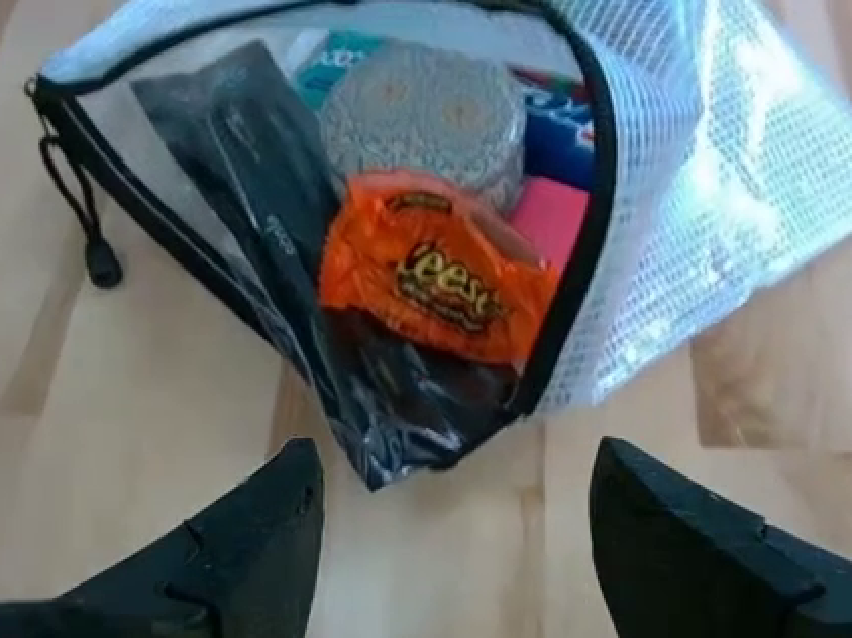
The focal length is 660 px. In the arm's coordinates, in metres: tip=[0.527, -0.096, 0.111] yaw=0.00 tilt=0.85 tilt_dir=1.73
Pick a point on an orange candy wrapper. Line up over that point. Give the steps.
Orange candy wrapper: pixel (441, 287)
Spot straight below the gripper: (497, 578)
Error right in the image ≈ -0.009 m
Error up in the image ≈ 0.070 m
Image right, in the arm's axes = (cos(yaw), sin(yaw)) = (cos(0.00), sin(0.00)) = (1.000, 0.000)
Image up, in the arm's axes = (-sin(yaw), cos(yaw)) = (0.000, 1.000)
Move = error right × image right + error up × image up = -0.009 × (1.000, 0.000) + 0.070 × (0.000, 1.000) = (-0.009, 0.070) m
New position = tip + move = (0.527, -0.096) + (-0.009, 0.070) = (0.518, -0.026) m
Length of the move = √((-0.009)² + 0.070²) = 0.071 m
Lined up before moving (within 0.02 m)? 0.071 ≥ 0.02, so no
